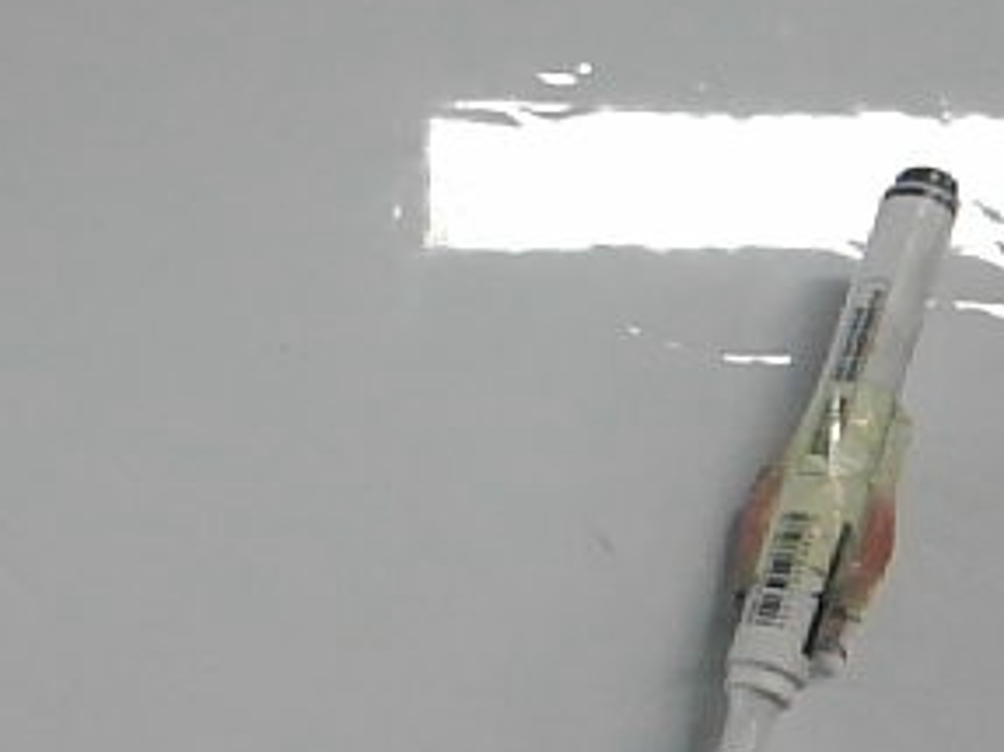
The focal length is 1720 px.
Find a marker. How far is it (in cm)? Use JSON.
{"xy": [813, 550], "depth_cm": 32.5}
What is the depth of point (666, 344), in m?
0.361
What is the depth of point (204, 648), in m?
0.337
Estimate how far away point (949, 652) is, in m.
0.346
